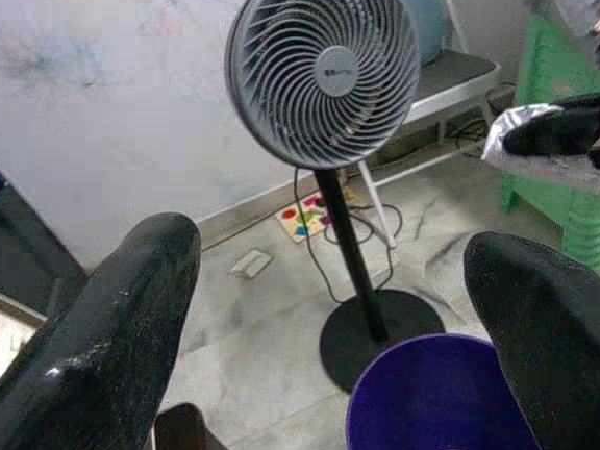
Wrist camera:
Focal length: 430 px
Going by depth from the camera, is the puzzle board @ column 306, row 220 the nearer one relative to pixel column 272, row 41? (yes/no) no
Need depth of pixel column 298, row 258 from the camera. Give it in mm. About 1261 millimetres.
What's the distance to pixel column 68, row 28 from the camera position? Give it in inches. Around 41.9 inches.
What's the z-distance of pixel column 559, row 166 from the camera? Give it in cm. Estimated at 25.5 centimetres.
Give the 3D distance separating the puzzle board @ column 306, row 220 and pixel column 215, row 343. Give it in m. Around 0.486 metres, point to point.
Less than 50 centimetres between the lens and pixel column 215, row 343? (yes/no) no
